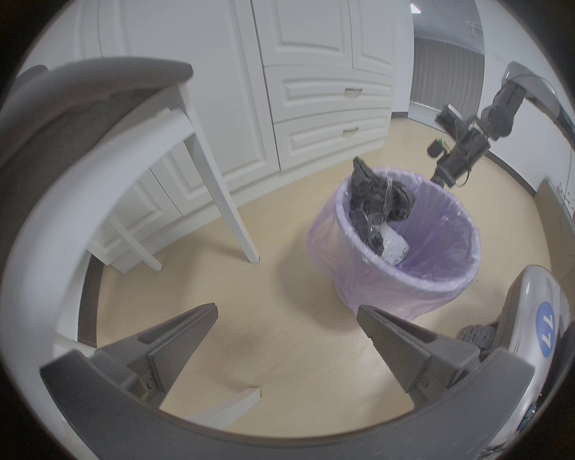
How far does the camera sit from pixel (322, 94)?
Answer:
About 45.3 centimetres
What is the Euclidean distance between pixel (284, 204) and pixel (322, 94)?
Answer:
About 44.8 centimetres
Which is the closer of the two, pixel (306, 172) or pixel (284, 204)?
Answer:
Pixel (284, 204)
